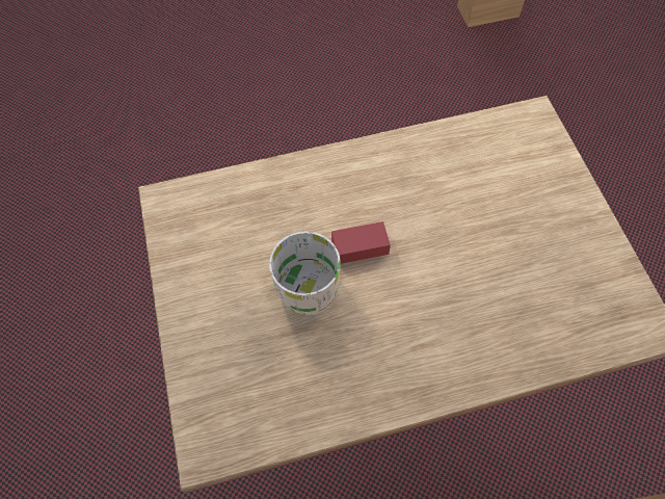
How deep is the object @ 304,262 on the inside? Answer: 3.8 in.
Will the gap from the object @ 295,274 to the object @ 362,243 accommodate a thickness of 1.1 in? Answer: No.
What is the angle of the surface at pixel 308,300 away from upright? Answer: 1 deg.
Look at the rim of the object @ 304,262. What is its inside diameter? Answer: 4.0 in.
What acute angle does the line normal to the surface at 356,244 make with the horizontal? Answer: 90 deg.
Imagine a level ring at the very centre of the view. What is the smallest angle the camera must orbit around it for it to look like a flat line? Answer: 63 deg.
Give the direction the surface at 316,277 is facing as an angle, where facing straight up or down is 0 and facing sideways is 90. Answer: 0 deg.
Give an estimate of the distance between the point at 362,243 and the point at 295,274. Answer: 4.9 in.
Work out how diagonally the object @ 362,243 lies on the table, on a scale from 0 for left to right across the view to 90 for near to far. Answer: 12 deg.
